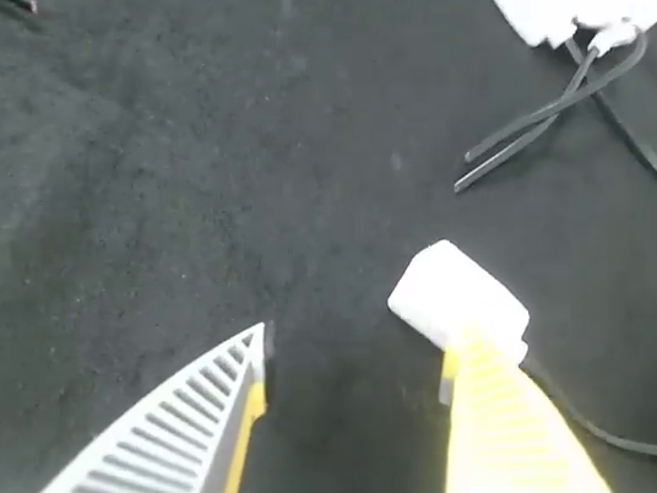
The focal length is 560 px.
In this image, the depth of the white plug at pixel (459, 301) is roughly 8.3 in.
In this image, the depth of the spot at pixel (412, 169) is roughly 9.8 in.
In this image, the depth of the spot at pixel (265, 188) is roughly 8.8 in.
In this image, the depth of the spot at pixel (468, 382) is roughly 4.0 in.
